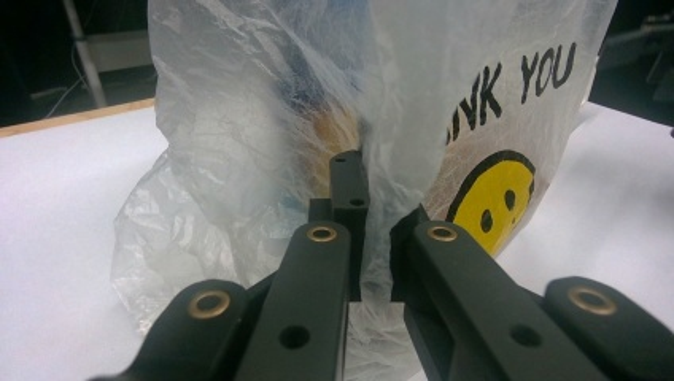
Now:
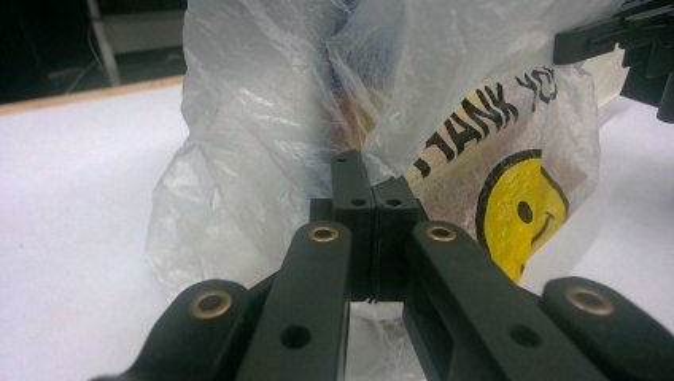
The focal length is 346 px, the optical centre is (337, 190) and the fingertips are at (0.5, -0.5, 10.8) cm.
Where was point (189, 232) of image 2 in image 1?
[156, 258]
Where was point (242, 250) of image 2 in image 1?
[214, 271]
